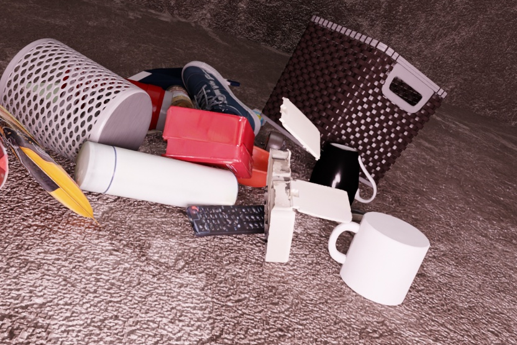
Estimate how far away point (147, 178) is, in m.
0.770
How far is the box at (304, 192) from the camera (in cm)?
75.7
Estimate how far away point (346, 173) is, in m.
0.987
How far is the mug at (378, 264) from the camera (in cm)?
77.9
